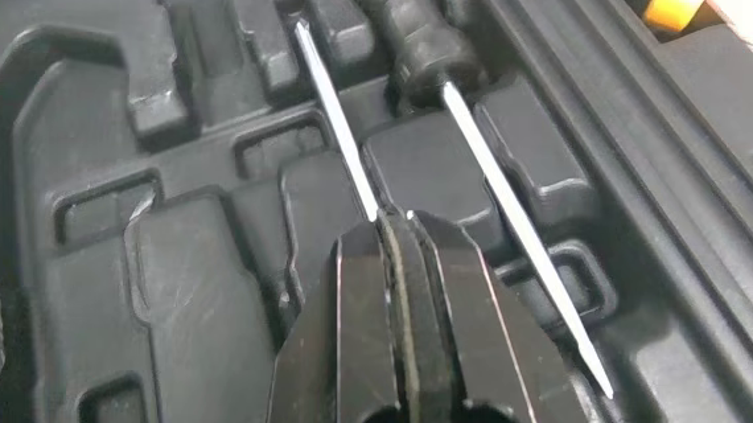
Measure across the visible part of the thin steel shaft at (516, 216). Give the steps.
True size ≈ 7.4 cm
Endpoints: (445, 85), (612, 392)
Size in the image = √((612 − 445)² + (392 − 85)²) = 349 px
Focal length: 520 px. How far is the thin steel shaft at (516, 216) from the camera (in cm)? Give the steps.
Depth = focal length × true size / size in the image = 520 × 7.4 / 349 = 11.0 cm
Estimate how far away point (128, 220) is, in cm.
13.3
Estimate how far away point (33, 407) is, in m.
0.110
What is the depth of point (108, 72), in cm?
15.2
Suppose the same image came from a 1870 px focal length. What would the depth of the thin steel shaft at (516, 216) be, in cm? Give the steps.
Depth = focal length × true size / size in the image = 1870 × 7.4 / 349 = 39.7 cm
